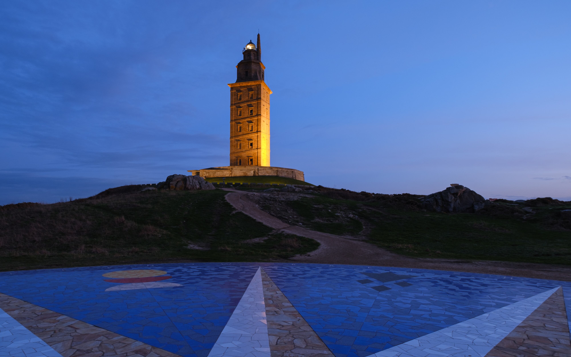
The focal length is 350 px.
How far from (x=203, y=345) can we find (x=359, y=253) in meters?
14.6

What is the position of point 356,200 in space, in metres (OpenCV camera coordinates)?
(8.40, 2.63, 42.71)

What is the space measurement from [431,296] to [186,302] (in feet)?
20.5

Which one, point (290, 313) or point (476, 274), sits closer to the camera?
point (290, 313)

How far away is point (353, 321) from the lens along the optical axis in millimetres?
6918

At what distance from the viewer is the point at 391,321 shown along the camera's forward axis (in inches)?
276

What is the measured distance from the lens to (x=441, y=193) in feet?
119

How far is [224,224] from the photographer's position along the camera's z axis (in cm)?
2627

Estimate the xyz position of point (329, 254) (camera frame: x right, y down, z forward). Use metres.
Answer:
(2.30, 4.04, 18.66)

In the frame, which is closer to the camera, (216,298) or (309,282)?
(216,298)

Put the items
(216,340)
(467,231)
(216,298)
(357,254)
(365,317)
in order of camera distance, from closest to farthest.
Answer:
1. (216,340)
2. (365,317)
3. (216,298)
4. (357,254)
5. (467,231)

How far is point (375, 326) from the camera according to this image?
665 centimetres

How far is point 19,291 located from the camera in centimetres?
889

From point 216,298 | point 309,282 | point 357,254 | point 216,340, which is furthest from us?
point 357,254

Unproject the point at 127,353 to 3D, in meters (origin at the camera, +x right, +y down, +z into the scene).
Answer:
(-2.36, 2.61, 5.01)

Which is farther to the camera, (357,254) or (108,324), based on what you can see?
(357,254)

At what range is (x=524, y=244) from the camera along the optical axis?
22.9 m

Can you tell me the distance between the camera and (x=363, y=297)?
9033 mm

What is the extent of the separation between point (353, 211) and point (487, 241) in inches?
479

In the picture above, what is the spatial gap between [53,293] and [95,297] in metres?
1.43

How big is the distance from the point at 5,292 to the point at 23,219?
19165 mm

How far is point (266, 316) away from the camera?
7155 mm

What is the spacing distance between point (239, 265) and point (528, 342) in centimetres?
1018
